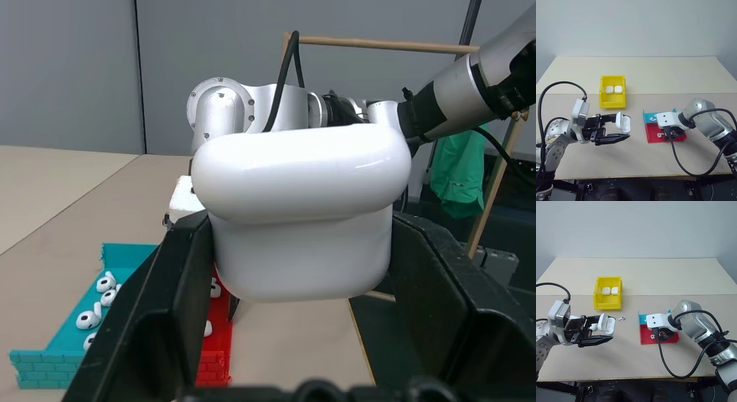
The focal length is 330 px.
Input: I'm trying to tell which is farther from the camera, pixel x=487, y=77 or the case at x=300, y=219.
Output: pixel x=487, y=77
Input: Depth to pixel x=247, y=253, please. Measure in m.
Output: 0.090 meters
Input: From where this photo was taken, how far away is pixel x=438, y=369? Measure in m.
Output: 0.066 meters
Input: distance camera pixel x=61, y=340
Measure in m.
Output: 0.271 meters
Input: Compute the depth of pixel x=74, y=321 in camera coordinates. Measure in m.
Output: 0.291 meters
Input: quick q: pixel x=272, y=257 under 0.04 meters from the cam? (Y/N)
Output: N
